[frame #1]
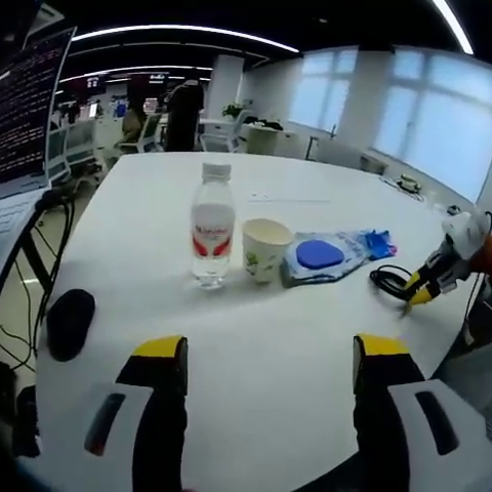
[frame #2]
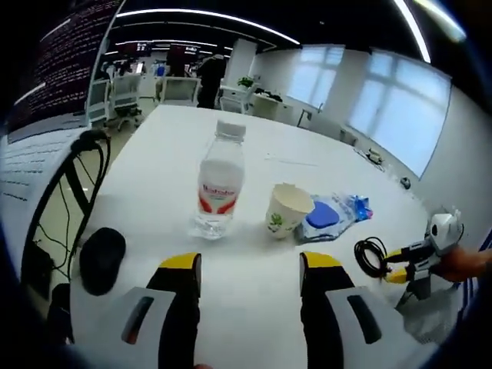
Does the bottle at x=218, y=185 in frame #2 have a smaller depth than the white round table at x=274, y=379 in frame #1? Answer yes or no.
Yes.
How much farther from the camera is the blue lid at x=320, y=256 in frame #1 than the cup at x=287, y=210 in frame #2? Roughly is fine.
7 inches.
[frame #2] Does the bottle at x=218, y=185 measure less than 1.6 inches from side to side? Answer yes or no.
No.
